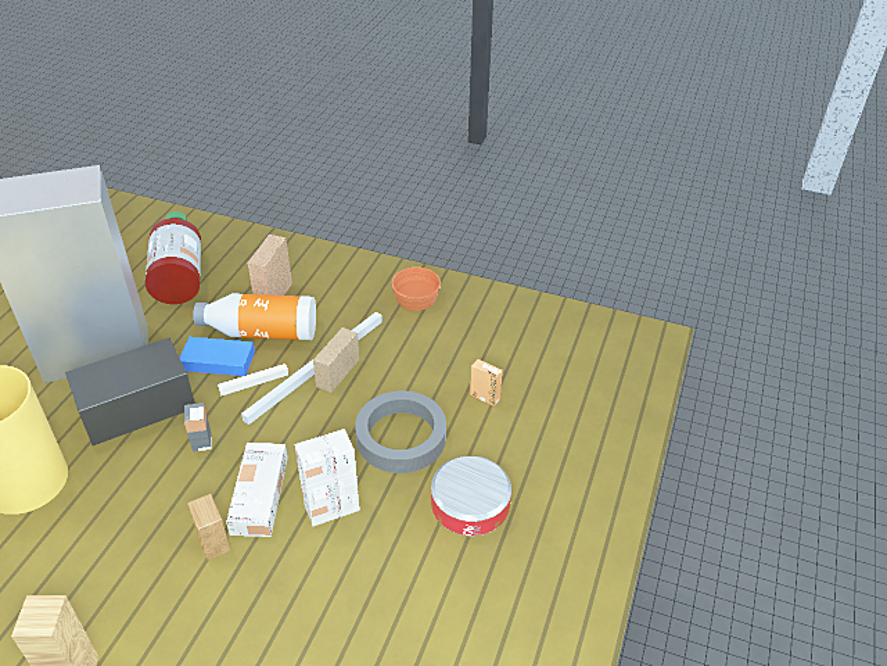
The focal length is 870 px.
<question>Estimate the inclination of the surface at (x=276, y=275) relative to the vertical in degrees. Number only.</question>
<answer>0</answer>
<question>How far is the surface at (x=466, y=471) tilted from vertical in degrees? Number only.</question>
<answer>90</answer>
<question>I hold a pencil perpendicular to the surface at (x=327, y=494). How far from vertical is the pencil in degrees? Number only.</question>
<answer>90</answer>
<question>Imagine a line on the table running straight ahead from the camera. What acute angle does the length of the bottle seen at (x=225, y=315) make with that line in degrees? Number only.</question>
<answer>88</answer>
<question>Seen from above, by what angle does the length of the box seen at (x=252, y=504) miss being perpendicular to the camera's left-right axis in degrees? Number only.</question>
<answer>2</answer>
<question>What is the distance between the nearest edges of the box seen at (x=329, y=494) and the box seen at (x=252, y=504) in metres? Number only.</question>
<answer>0.029</answer>
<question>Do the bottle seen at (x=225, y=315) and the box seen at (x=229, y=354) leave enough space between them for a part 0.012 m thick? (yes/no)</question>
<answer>no</answer>
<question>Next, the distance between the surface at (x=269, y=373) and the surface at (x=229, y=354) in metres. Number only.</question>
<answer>0.059</answer>
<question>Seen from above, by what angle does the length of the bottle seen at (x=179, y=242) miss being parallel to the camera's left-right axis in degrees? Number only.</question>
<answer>79</answer>
